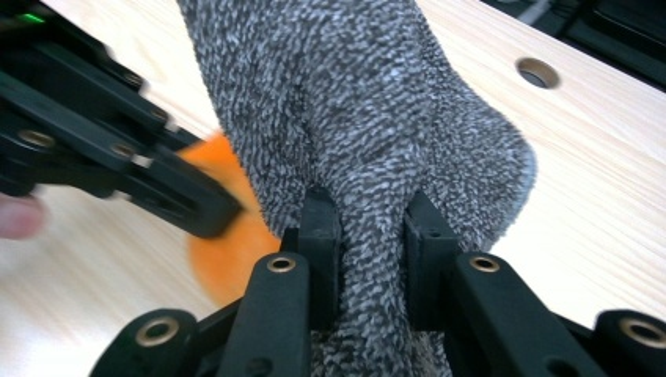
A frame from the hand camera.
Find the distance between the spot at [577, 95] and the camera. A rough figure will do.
~36 cm

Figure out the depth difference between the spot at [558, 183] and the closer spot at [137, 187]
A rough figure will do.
~17 cm

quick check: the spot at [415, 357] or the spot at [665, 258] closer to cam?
the spot at [415, 357]

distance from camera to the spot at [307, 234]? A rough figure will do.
~7 cm

